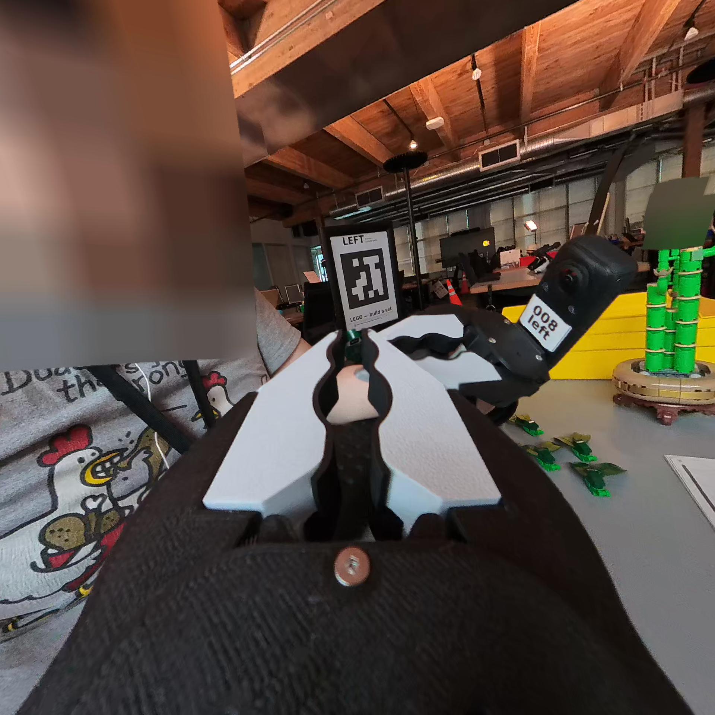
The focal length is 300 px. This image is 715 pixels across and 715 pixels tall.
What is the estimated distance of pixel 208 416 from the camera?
324 millimetres

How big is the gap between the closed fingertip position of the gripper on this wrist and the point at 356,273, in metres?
0.73

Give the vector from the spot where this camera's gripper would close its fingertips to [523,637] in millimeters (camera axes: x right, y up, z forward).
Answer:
(25, -53, -111)

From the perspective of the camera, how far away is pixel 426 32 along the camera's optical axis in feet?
7.51

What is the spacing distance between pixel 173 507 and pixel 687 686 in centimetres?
24.8

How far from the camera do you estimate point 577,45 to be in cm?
400.2

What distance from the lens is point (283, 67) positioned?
110.96 inches

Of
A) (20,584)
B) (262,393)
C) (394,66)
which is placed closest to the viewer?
(262,393)

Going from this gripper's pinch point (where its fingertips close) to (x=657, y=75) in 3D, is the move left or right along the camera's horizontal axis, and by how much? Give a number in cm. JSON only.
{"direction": "right", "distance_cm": 455.8}

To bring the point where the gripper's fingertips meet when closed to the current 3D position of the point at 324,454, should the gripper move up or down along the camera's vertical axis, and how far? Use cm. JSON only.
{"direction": "down", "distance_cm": 3.7}

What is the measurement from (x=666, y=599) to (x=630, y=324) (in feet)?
1.24

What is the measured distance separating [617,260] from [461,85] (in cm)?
595.8

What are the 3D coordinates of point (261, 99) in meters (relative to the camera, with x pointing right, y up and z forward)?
(-0.977, 2.618, 3.045)

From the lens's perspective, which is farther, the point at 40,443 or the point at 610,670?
the point at 40,443

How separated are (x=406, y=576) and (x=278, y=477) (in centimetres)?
3.4

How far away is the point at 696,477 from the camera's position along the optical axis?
0.851 ft

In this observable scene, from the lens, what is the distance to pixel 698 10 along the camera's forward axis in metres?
3.65

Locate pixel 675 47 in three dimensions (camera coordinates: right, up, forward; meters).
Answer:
(4.426, 4.318, 4.173)

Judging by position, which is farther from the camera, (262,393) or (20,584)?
(20,584)

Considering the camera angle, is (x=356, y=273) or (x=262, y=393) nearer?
(x=262, y=393)

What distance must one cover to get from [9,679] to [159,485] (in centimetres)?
35.1

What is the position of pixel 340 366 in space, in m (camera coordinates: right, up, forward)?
(-0.007, -0.004, 0.128)

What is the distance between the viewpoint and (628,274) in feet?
0.59

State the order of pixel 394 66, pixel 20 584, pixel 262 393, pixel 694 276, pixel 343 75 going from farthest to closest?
1. pixel 343 75
2. pixel 394 66
3. pixel 694 276
4. pixel 20 584
5. pixel 262 393

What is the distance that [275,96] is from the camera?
2.96 meters

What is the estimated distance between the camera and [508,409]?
10.76 inches

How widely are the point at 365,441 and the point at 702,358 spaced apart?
0.47 meters
